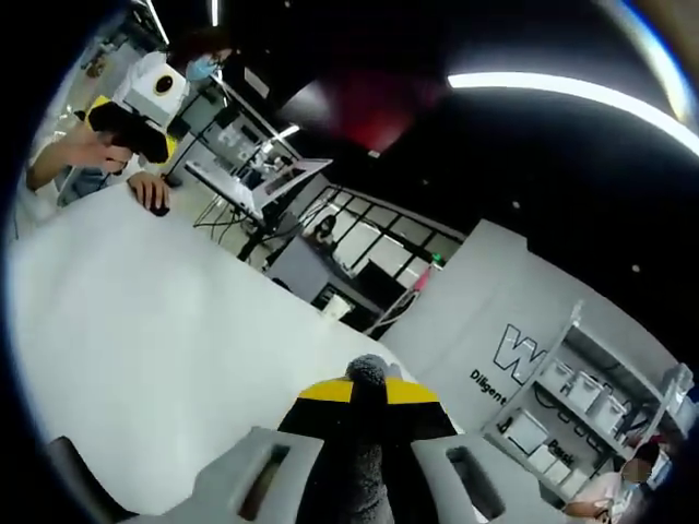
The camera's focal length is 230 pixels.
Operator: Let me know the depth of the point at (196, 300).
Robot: About 0.29 meters.
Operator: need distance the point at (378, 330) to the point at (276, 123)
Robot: About 5.92 meters.
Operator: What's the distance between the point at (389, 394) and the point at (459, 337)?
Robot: About 2.67 meters.
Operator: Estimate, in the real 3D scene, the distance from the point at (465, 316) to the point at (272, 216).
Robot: About 2.43 meters.
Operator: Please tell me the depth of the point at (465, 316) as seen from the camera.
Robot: About 2.49 meters.
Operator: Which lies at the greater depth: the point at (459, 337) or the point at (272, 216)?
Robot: The point at (459, 337).
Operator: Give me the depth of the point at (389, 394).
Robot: About 0.09 meters.
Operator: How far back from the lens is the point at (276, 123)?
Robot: About 5.08 meters.
